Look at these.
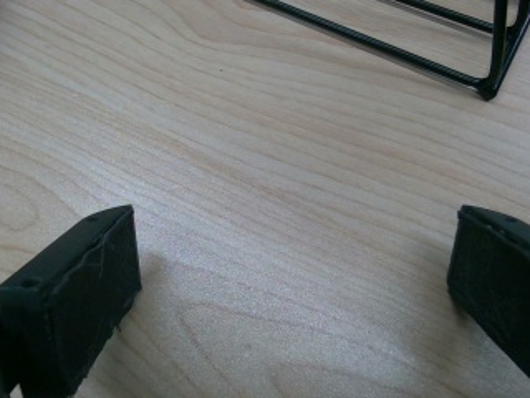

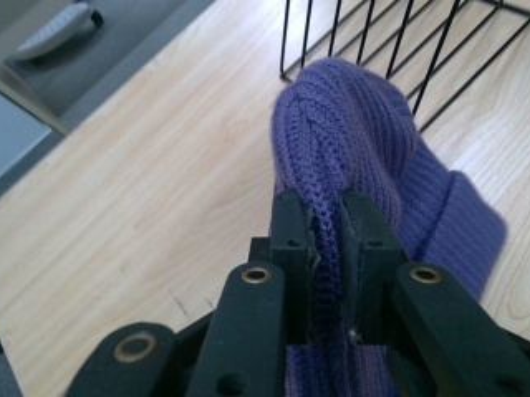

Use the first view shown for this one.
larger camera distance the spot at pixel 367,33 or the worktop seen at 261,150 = spot at pixel 367,33
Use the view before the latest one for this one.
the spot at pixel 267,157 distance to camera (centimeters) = 12
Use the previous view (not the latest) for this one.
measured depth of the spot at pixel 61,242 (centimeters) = 7
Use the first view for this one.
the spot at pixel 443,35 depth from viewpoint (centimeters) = 15
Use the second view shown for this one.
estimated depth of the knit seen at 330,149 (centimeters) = 11
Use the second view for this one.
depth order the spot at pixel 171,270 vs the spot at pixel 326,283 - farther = spot at pixel 171,270
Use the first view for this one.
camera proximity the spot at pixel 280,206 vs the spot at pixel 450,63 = spot at pixel 280,206
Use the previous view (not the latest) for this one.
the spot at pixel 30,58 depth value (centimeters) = 14
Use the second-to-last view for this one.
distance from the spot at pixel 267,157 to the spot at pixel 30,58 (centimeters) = 11
